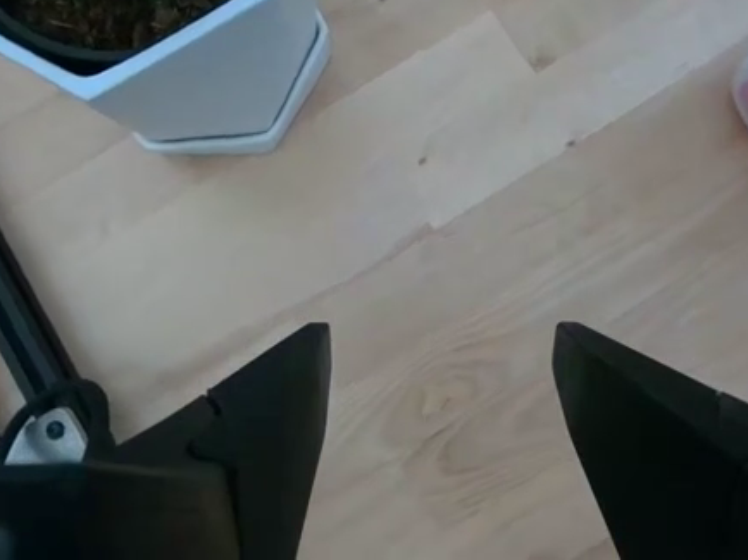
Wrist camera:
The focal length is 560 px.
1. Which border of the image, right or left, is nearer to the white hexagonal pot at pixel (209, 92)?
left
2. To get the white hexagonal pot at pixel (209, 92) more centred, should the arm rotate the camera a bit right?
no
